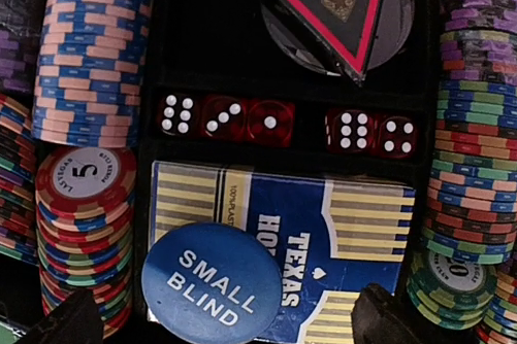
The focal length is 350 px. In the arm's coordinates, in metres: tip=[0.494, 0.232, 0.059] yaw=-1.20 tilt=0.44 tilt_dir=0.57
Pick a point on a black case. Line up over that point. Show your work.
Black case: pixel (211, 43)
Spot straight below the gripper: (231, 289)
Gap right in the picture ≈ -0.009 m
Gap up in the picture ≈ 0.085 m
Picture right, in the arm's axes = (cos(yaw), sin(yaw)) = (cos(-1.20), sin(-1.20)) = (0.362, -0.932)
Picture up, in the arm's axes = (-sin(yaw), cos(yaw)) = (0.932, 0.362)
Move = gap right × picture right + gap up × picture up = -0.009 × (0.362, -0.932) + 0.085 × (0.932, 0.362) = (0.076, 0.039) m
Target = tip + move = (0.494, 0.232) + (0.076, 0.039) = (0.570, 0.271) m
Length of the move = √(0.076² + 0.039²) = 0.085 m
Lined up to begin with (within 0.02 m)? 0.085 ≥ 0.02, so no
